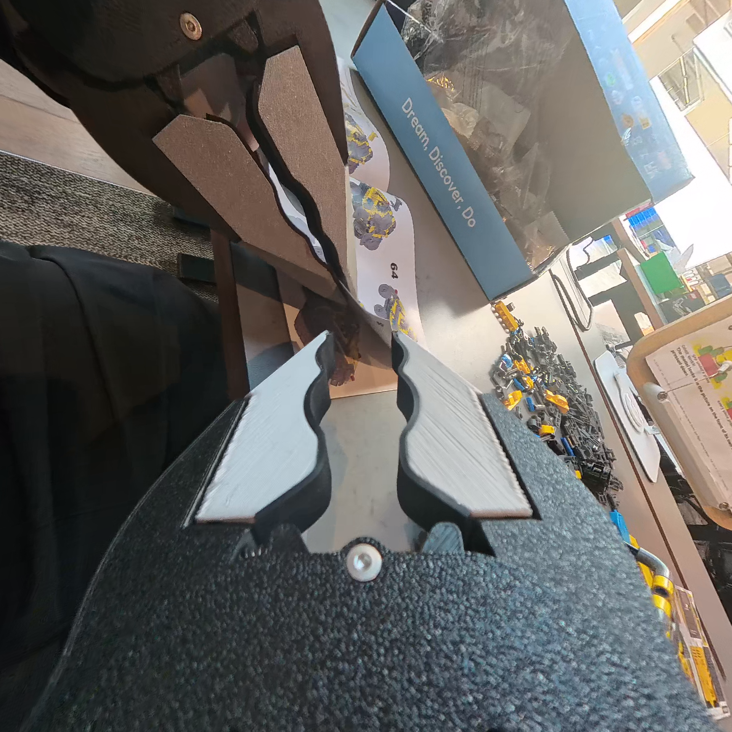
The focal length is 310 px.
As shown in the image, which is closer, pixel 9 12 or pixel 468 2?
pixel 9 12

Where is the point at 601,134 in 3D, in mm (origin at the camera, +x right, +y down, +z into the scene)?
(204, -201, 266)

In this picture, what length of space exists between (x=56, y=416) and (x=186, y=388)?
8.5cm

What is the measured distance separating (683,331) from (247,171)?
1.858ft

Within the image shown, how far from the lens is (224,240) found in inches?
7.06

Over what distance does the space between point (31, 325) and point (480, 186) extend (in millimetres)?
380

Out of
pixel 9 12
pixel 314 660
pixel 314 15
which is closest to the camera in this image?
pixel 314 660

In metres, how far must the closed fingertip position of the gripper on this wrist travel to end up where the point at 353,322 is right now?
0.06

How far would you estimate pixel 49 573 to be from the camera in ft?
0.49

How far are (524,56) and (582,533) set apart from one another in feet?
1.49

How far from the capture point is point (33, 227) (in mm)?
671

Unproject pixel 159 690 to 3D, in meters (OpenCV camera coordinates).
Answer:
(-0.026, 0.041, 0.039)

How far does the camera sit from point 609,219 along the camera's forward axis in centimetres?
30.1

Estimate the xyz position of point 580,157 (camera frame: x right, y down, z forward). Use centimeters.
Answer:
(21.5, -21.0, 30.9)

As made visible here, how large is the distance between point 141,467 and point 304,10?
0.26m

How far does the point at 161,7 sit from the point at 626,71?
337mm

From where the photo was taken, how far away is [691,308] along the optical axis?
1420mm

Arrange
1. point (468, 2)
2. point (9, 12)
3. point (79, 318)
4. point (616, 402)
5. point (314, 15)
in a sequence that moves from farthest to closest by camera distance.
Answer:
point (616, 402) → point (468, 2) → point (79, 318) → point (314, 15) → point (9, 12)

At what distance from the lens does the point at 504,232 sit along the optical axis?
0.32 m

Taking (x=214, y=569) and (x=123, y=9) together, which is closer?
(x=214, y=569)

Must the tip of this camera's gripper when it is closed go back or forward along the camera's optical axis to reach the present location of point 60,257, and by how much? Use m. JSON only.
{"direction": "forward", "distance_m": 0.083}

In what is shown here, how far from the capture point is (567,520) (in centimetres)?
6.2

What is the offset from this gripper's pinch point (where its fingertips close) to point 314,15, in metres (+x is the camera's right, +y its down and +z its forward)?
(-0.018, -0.110, -0.045)

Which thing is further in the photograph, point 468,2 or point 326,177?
point 468,2

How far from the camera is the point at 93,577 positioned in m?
0.17

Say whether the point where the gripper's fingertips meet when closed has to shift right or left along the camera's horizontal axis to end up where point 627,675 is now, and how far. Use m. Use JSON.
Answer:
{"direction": "right", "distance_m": 0.035}

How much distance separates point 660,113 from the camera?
9.99 inches
